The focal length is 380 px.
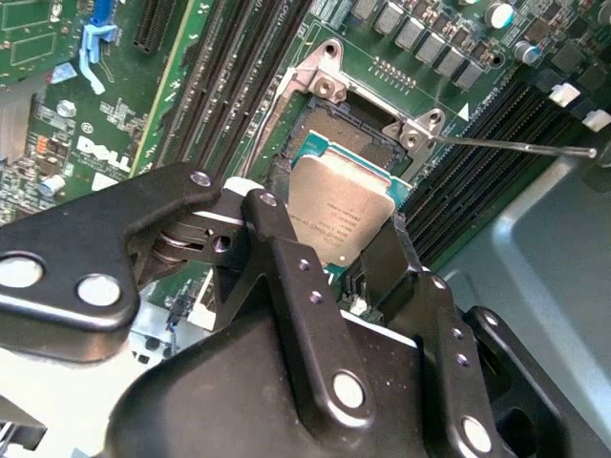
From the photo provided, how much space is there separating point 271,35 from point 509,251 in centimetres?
15.2

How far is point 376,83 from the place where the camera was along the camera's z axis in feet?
0.541

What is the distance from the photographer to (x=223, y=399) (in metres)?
0.056

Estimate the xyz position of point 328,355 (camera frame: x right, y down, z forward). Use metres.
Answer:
(0.004, 0.022, 0.065)

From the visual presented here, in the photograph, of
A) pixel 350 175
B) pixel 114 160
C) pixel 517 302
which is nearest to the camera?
pixel 350 175

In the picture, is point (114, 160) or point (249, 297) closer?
point (249, 297)

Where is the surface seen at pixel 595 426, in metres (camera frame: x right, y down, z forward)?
(0.095, 0.065, 0.122)

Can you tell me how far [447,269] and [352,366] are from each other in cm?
17.2

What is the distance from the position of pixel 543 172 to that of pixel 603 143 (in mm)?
28

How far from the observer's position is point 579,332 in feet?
0.464

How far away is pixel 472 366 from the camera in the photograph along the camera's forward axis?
8.4cm

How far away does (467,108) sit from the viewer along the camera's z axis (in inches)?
6.68

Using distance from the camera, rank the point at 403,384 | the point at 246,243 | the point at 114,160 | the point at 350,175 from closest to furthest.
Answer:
the point at 403,384, the point at 246,243, the point at 350,175, the point at 114,160

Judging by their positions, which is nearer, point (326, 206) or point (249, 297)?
point (249, 297)

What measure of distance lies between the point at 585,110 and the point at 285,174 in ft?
0.407

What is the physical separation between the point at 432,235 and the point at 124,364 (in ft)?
0.582

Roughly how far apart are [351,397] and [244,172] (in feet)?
0.478

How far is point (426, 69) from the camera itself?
161 mm

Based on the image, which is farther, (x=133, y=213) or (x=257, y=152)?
(x=257, y=152)

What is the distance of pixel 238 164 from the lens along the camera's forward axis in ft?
0.615

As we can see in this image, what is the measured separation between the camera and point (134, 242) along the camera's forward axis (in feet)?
0.259

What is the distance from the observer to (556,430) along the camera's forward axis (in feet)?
0.278

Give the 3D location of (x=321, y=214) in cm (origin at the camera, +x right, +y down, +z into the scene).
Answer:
(0.6, -0.5, 14.8)
